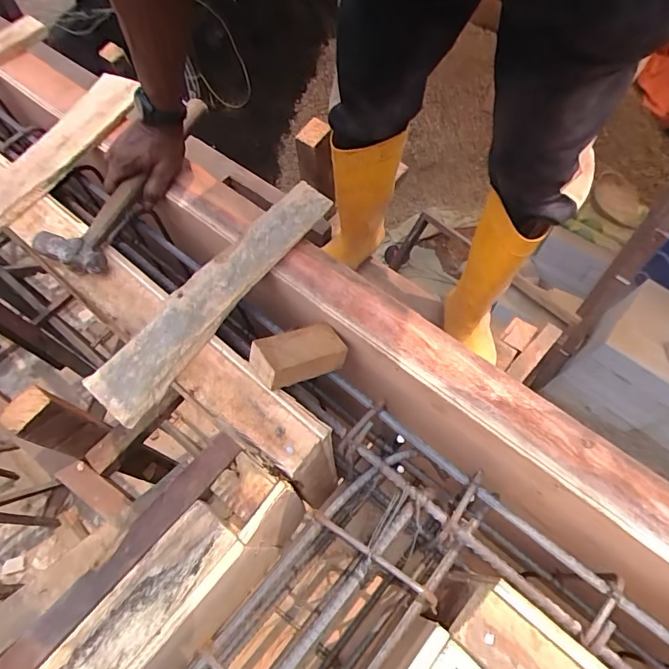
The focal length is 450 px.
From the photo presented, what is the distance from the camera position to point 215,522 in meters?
0.422

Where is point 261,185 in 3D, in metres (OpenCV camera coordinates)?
(-0.180, -0.367, 1.099)

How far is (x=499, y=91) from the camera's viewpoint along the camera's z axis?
574 millimetres

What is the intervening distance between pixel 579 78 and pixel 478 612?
0.540 meters

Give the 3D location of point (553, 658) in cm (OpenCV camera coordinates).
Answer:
(18.3, 27.1, 37.5)

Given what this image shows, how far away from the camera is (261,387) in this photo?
485 millimetres

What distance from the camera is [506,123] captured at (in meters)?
0.584

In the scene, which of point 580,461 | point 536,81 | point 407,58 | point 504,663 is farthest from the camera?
point 407,58

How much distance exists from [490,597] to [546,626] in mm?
49

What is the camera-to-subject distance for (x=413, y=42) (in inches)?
22.50

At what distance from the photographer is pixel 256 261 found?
0.538 metres

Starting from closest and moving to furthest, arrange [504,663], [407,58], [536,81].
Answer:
1. [504,663]
2. [536,81]
3. [407,58]

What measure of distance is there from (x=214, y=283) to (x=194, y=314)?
4.5cm

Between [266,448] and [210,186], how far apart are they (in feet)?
1.204

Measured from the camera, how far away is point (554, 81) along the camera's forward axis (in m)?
0.495

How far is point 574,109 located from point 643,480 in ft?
1.318

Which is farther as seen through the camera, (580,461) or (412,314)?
(412,314)

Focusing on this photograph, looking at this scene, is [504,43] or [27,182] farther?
[27,182]

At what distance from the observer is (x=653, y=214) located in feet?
6.077

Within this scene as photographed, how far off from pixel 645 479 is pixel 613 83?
0.413 meters

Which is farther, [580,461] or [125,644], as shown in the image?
[580,461]

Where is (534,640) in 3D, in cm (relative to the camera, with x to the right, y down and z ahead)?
(17.0, 26.0, 38.0)

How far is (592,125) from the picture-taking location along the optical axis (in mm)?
520
